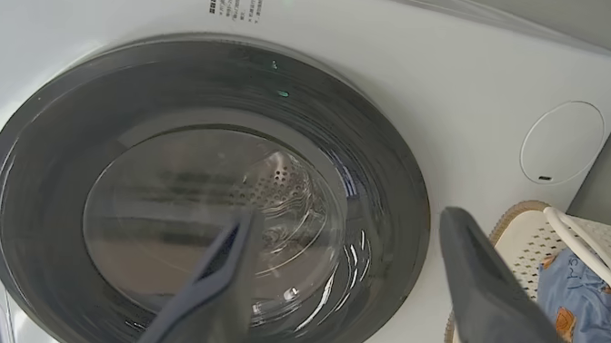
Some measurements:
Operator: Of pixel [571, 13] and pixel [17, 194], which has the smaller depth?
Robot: pixel [17, 194]
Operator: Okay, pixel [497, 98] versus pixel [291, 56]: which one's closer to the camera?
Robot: pixel [291, 56]
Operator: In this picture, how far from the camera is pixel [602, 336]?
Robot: 40.5 centimeters
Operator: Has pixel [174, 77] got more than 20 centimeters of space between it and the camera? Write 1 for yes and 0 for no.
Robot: 1
